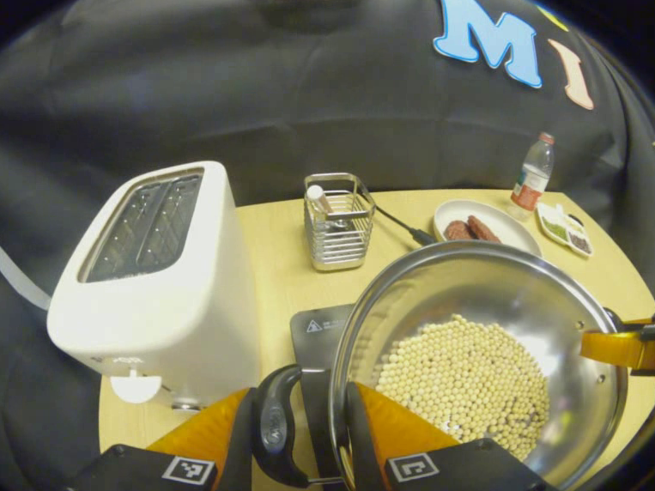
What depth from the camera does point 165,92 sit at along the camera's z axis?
0.26 meters

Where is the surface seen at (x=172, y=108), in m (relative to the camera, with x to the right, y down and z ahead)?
(-0.199, -0.217, 0.284)

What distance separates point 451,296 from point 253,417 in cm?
19.8

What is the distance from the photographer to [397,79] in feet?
1.12

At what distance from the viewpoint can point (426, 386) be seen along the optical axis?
17.9cm

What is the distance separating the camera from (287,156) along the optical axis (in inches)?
16.08

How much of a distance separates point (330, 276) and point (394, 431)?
26.2cm

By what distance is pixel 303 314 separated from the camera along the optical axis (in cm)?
25.9

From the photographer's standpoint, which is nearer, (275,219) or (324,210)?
(324,210)

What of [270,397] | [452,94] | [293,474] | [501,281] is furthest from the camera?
[452,94]

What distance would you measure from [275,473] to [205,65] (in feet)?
1.43

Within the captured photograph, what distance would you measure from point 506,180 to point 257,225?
0.61 meters

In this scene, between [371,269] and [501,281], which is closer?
[501,281]

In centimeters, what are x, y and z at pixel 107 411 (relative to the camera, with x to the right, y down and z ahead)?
(-24.5, 21.2, 17.8)

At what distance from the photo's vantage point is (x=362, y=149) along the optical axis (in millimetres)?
436

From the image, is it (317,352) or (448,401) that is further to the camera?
(317,352)

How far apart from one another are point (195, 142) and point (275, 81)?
0.15 m

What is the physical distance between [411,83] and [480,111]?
17.3cm

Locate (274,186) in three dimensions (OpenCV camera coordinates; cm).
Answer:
(-8.7, -11.3, 44.6)

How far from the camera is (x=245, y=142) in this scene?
0.37 meters

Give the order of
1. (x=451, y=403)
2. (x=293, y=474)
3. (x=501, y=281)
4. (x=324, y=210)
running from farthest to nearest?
(x=324, y=210)
(x=501, y=281)
(x=451, y=403)
(x=293, y=474)

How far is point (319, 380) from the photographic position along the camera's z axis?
0.669 feet

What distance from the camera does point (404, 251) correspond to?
0.38 meters
